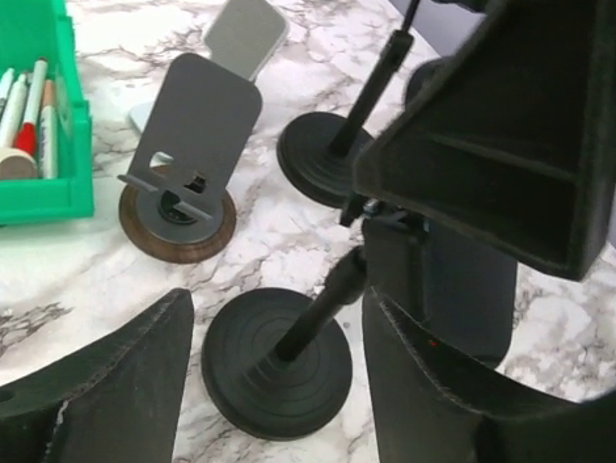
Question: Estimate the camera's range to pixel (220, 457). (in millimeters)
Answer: 330 mm.

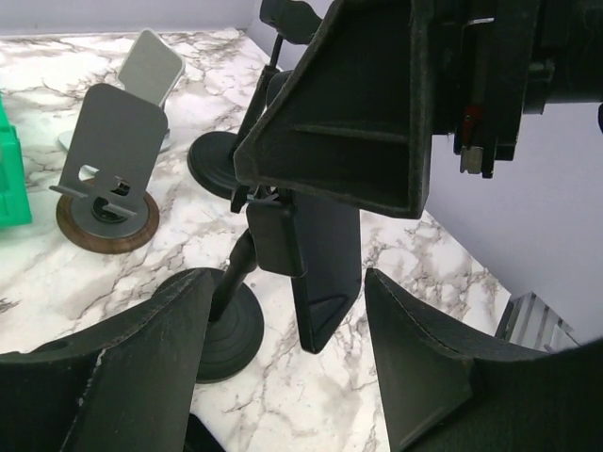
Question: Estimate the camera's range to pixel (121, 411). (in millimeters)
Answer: 74 mm.

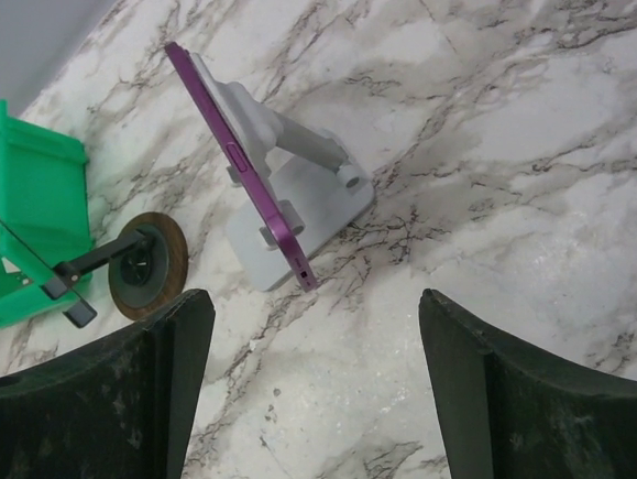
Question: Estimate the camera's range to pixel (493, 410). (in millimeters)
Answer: 80 mm.

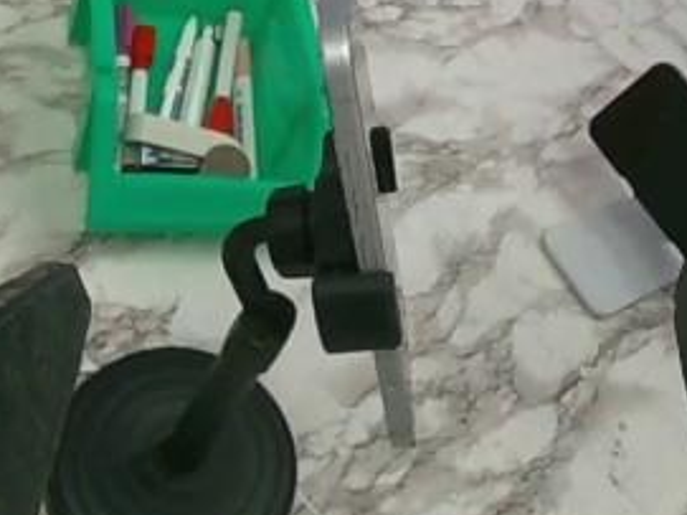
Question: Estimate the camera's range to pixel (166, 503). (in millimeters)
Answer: 445 mm.

